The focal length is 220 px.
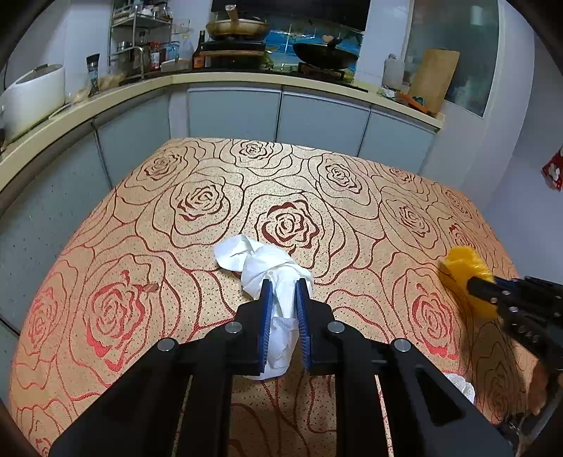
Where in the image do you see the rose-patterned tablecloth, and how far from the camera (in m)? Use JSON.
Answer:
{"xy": [210, 196], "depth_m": 0.227}

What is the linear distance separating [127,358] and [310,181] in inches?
10.62

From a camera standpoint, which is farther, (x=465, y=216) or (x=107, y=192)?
(x=107, y=192)

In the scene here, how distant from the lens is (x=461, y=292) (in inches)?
6.33

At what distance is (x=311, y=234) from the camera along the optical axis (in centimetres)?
20.4

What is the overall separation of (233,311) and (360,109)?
0.870 meters

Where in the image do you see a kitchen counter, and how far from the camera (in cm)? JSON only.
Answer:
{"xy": [246, 78], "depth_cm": 63.3}

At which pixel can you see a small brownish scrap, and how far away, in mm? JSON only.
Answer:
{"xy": [151, 287], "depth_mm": 141}

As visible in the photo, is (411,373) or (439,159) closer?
(411,373)

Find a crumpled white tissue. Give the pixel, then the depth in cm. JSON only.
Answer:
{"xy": [261, 262], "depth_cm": 13.5}

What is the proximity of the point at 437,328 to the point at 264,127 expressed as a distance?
83.1 centimetres

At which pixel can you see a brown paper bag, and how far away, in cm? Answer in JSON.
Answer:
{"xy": [434, 78], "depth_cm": 64.4}

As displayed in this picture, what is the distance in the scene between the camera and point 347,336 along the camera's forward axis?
0.227ft

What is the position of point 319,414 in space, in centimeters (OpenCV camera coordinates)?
(2.3, 10.8, 9.4)

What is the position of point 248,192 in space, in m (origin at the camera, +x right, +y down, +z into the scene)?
(-0.037, -0.046, 0.240)

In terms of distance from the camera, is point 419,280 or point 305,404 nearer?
point 305,404

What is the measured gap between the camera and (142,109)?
485 mm

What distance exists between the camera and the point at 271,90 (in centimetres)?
67.0

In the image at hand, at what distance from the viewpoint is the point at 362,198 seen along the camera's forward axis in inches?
10.43

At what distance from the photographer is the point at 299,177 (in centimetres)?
27.9

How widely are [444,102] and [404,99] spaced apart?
0.214m

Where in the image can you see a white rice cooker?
(32, 96)

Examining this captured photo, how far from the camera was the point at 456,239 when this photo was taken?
23.5 cm
